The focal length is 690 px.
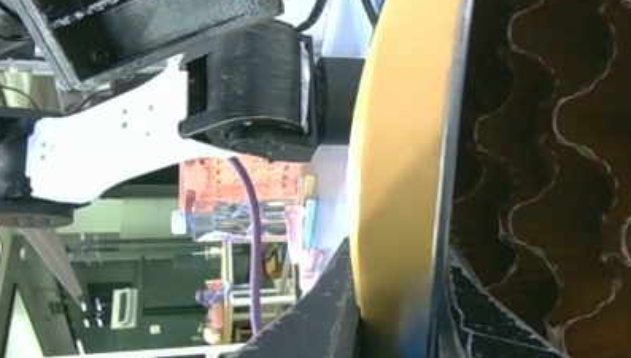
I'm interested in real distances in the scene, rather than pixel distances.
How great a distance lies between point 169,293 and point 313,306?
180.24 inches

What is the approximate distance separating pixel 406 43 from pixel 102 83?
0.571ft

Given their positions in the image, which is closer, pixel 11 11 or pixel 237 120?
pixel 11 11

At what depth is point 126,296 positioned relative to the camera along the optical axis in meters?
4.519

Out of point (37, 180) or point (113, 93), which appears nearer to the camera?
point (113, 93)

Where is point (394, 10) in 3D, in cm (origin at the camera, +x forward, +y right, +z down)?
(10.5, 1.3, -2.6)

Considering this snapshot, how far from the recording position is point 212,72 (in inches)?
17.91

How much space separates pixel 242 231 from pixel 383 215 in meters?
0.887

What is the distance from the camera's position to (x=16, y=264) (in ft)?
15.113

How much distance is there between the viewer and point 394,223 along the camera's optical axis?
10.1 centimetres

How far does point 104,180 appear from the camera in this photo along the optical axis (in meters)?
0.542

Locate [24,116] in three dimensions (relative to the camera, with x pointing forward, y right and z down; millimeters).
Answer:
(595, -234, -51)

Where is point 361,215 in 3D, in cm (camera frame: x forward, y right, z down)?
(10.2, 0.7, 0.5)

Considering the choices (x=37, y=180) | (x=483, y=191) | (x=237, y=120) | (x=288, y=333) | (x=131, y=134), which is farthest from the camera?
(x=37, y=180)

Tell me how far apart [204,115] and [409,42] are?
0.360 meters

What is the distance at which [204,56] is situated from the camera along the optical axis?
462mm

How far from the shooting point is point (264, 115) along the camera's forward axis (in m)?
0.435

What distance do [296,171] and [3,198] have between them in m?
0.451

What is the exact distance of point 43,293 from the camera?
183.81 inches

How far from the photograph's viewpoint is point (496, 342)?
3.36 inches

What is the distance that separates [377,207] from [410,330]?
0.021 meters

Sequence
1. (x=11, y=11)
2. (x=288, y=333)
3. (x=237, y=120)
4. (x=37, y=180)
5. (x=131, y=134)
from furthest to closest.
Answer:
(x=37, y=180) → (x=131, y=134) → (x=237, y=120) → (x=11, y=11) → (x=288, y=333)
